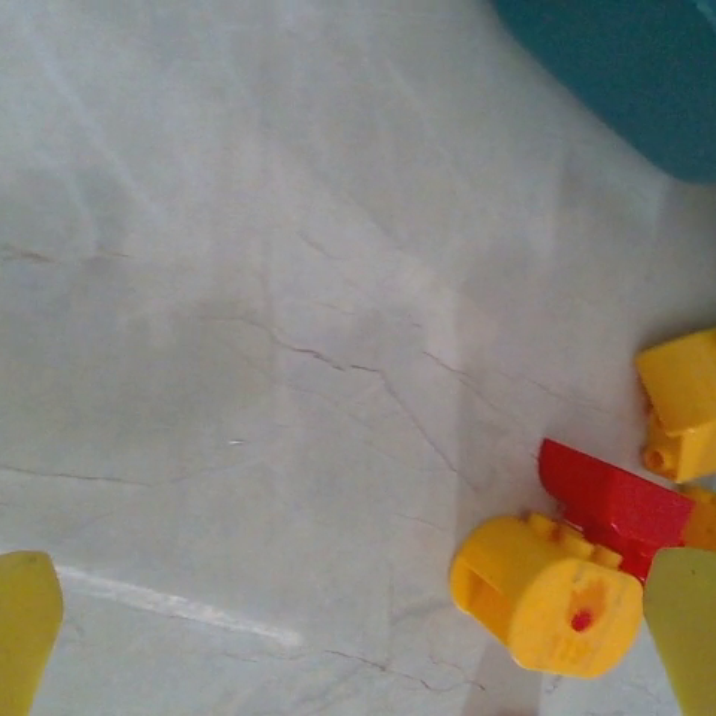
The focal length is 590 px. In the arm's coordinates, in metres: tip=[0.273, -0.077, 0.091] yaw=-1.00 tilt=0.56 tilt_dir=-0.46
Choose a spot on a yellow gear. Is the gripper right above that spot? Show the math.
Yellow gear: pixel (540, 588)
Spot straight below the gripper: (220, 450)
Gap right in the image ~ 0.087 m
Gap up in the image ~ -0.048 m
Image right, in the arm's axes = (cos(yaw), sin(yaw)) = (cos(-1.00), sin(-1.00)) = (0.540, -0.841)
Image up, in the arm's axes = (-sin(yaw), cos(yaw)) = (0.841, 0.540)
Move = gap right * image right + gap up * image up = 0.087 * (0.540, -0.841) + (-0.048) * (0.841, 0.540) = (0.007, -0.099) m
New position = tip + move = (0.273, -0.077) + (0.007, -0.099) = (0.280, -0.176) m
Distance to move = sqrt(0.007**2 + (-0.099)**2) = 0.099 m
Lined up (within 0.02 m)? 0.099 >= 0.02, so no
